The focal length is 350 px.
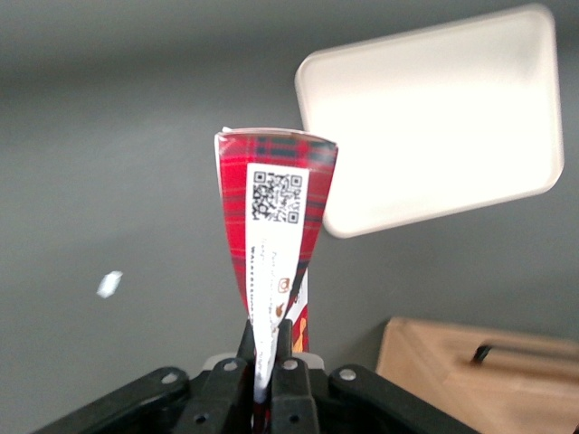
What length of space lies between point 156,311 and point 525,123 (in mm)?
633

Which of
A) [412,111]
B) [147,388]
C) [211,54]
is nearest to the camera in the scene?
[147,388]

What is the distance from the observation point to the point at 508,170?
0.54 m

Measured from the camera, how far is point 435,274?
0.56 m

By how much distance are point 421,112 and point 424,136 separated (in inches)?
1.41

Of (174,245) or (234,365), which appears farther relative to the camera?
(174,245)

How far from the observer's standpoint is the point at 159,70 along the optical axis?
481 mm

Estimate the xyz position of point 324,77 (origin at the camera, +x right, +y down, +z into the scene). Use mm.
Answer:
(46, -205, 496)

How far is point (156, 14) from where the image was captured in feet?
1.54

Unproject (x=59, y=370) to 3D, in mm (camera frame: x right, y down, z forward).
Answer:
(-367, 235, 550)

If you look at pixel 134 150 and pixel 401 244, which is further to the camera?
pixel 401 244

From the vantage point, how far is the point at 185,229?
52.3cm

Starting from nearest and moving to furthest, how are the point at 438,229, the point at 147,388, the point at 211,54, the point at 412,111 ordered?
1. the point at 147,388
2. the point at 211,54
3. the point at 412,111
4. the point at 438,229

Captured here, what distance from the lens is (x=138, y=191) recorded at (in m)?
0.51

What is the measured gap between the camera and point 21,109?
1.568 feet

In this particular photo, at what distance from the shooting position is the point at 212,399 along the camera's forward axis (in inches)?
3.63

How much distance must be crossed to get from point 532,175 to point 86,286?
2.318ft

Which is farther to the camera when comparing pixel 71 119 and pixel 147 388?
pixel 71 119

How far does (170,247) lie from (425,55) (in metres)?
0.47

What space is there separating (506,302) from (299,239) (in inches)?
23.97

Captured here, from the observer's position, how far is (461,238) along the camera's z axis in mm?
555

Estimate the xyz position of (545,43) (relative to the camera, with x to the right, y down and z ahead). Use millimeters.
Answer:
(368, -258, 507)

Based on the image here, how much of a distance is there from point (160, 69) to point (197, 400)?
492 millimetres
